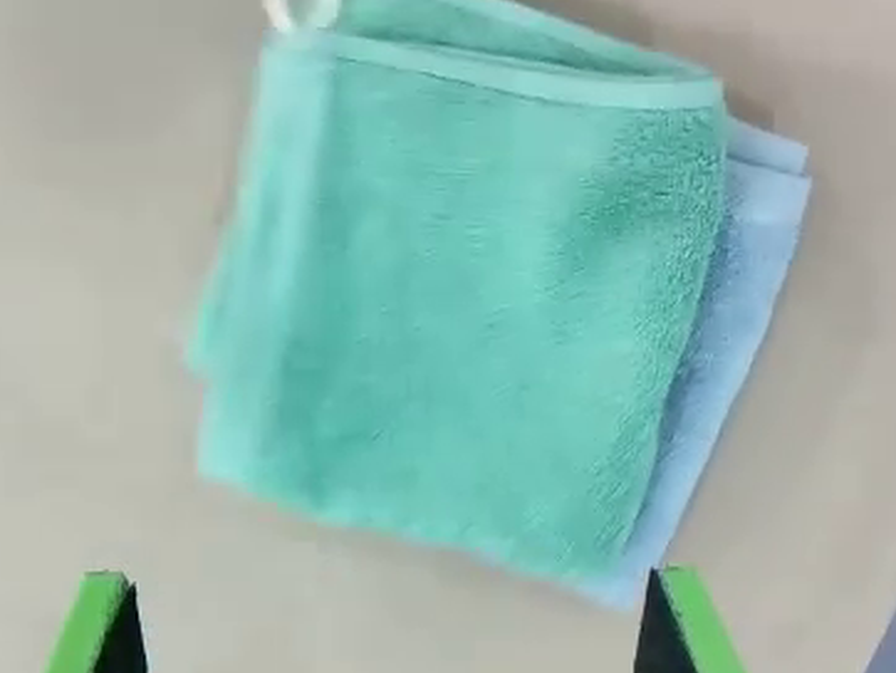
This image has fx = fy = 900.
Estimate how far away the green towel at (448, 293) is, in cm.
32.4
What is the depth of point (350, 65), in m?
0.30
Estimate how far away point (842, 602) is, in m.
0.33
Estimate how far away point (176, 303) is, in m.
0.39
